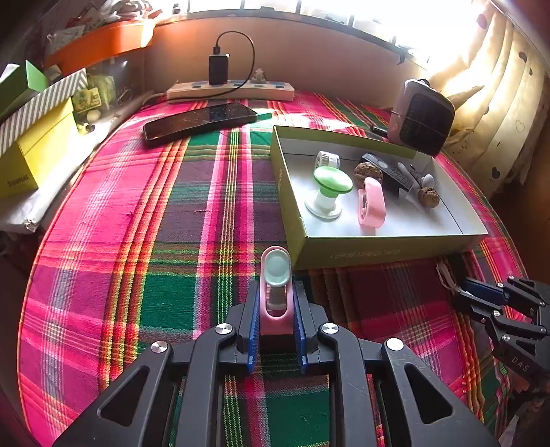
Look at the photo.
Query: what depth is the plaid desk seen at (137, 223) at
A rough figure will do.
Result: The plaid desk seen at (137, 223) sits about 0.15 m away.
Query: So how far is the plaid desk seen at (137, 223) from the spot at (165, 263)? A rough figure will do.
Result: Roughly 0.05 m.
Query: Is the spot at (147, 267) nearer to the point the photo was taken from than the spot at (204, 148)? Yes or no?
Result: yes
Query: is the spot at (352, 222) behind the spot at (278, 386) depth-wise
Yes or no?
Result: yes
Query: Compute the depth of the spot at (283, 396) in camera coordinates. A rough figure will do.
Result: Its depth is about 0.09 m.
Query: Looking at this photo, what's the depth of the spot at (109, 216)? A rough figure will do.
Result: Roughly 0.15 m.
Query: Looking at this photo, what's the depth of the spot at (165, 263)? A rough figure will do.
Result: Approximately 0.13 m.
